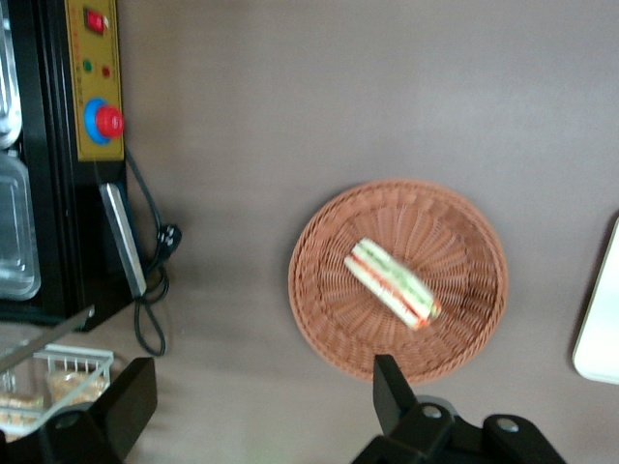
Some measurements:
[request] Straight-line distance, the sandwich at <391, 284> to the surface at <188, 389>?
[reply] It's about 16.2 in.
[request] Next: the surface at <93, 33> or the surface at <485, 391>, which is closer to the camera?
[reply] The surface at <93, 33> sits closer.
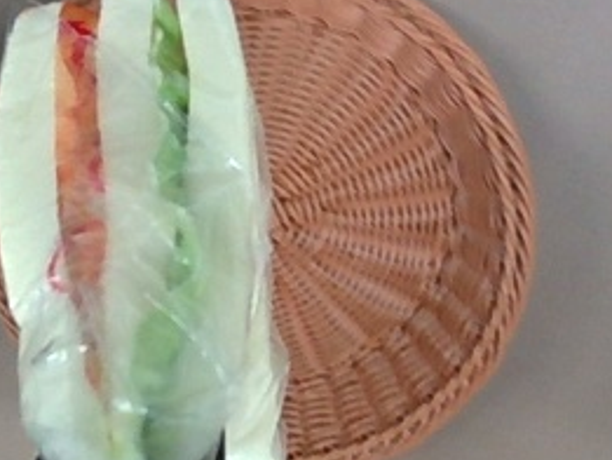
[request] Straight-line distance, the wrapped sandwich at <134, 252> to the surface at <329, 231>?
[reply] It's about 14.8 in.
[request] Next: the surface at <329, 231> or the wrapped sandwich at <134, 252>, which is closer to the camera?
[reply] The wrapped sandwich at <134, 252> sits closer.
